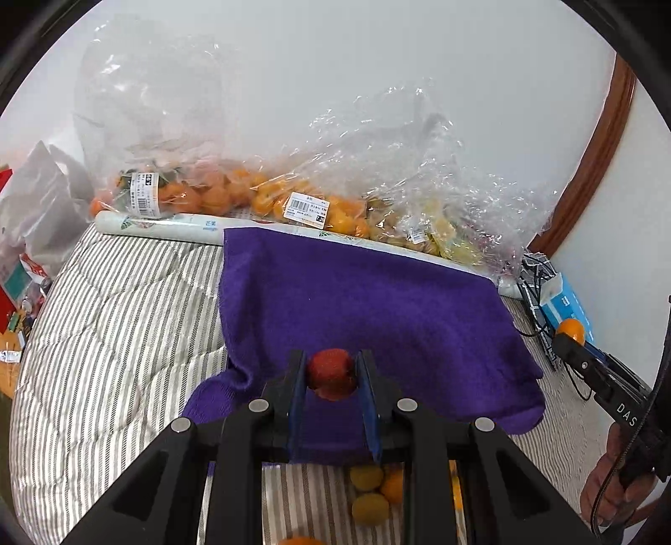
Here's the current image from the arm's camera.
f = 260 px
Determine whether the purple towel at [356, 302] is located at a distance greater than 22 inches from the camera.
no

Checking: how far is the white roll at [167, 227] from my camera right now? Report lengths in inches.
9.6 inches

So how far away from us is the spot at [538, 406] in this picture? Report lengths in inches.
7.9 inches

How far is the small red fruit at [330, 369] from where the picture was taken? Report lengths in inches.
4.4 inches

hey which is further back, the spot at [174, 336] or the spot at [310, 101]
the spot at [310, 101]

